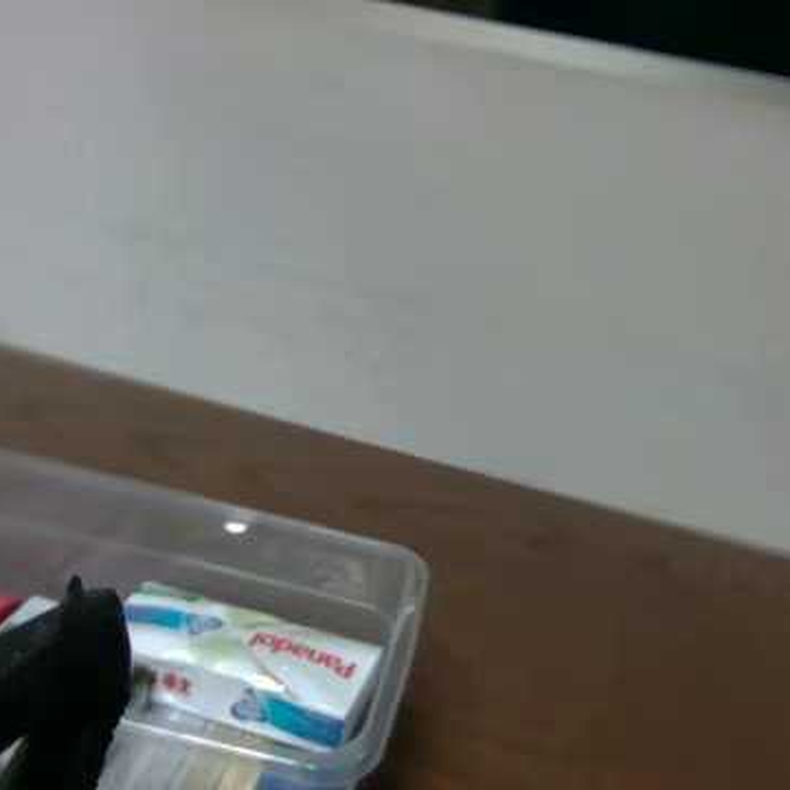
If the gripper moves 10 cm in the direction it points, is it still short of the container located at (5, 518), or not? Yes
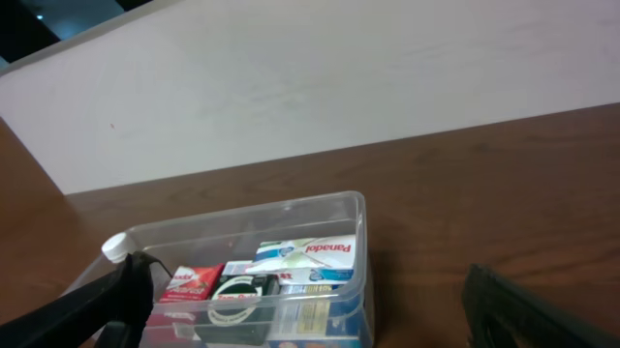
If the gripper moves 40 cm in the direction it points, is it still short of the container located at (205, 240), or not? No
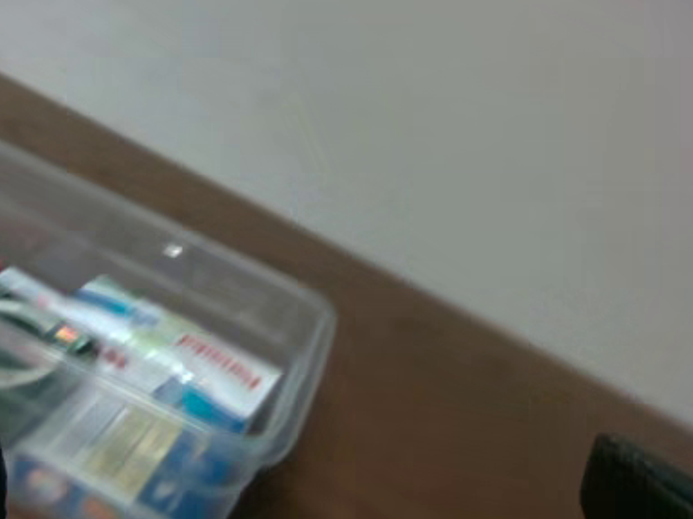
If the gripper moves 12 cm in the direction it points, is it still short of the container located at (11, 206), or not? Yes
